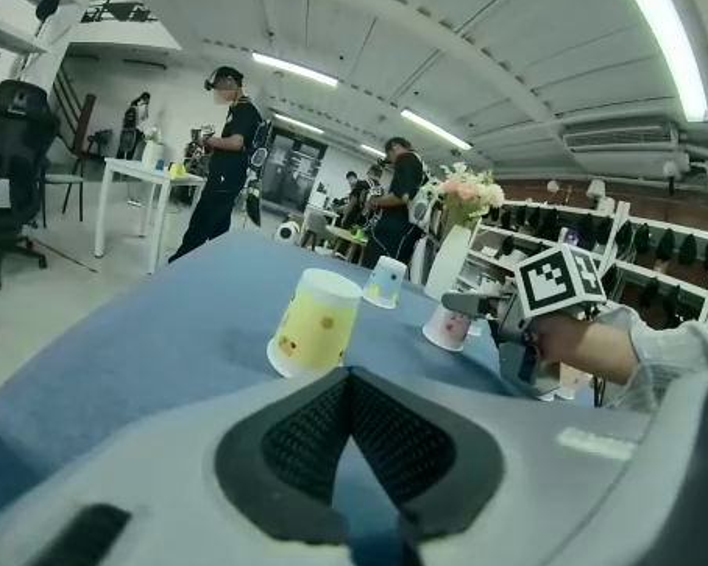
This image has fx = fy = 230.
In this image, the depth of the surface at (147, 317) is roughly 0.17 m.
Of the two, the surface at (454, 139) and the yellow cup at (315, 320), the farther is the surface at (454, 139).
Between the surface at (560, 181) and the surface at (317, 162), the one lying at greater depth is the surface at (317, 162).
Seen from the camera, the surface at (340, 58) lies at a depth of 2.37 m.
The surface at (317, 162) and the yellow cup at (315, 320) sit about 5.43 m from each other.
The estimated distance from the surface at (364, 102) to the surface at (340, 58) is 1.14 m.
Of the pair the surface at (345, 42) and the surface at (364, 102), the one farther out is the surface at (364, 102).
